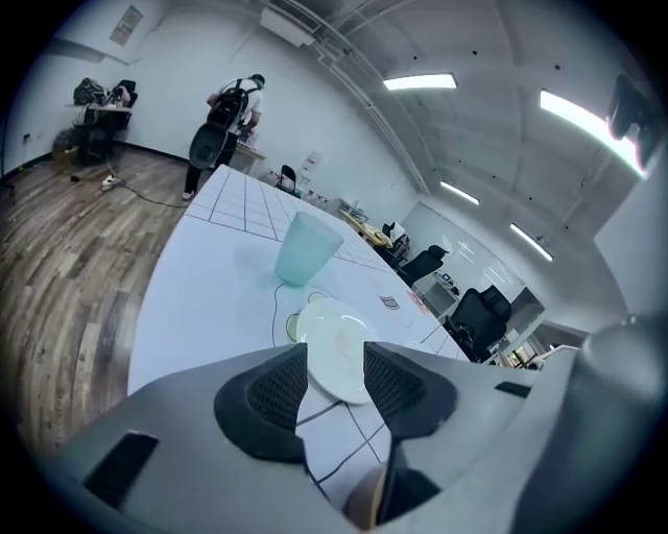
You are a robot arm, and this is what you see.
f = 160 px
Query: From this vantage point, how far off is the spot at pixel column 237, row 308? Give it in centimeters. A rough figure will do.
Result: 15 cm
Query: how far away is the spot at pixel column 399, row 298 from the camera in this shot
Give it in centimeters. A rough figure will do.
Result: 50 cm
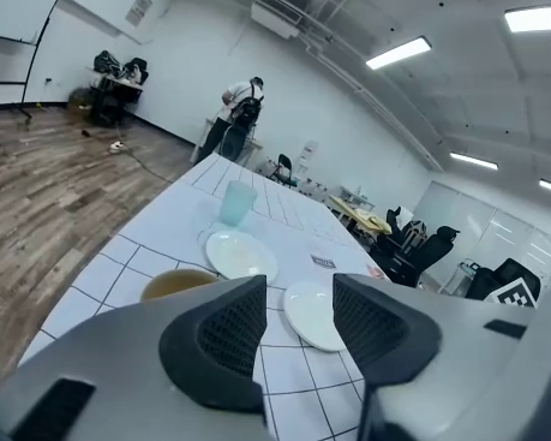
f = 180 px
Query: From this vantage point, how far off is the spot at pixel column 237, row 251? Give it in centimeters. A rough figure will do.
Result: 39 cm
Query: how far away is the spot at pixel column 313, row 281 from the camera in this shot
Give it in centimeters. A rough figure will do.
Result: 43 cm
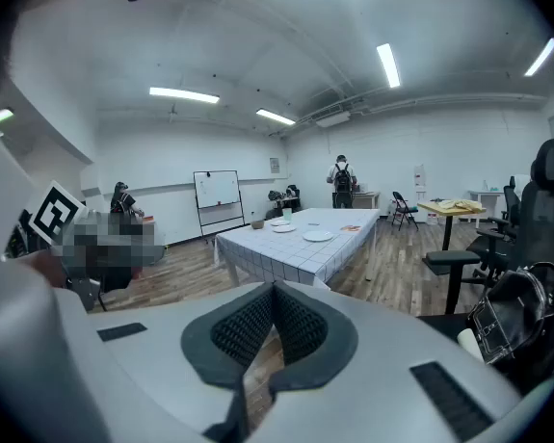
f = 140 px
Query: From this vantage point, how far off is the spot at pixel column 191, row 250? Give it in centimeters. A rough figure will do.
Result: 284 cm
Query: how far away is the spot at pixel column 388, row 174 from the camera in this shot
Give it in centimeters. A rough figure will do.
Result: 316 cm
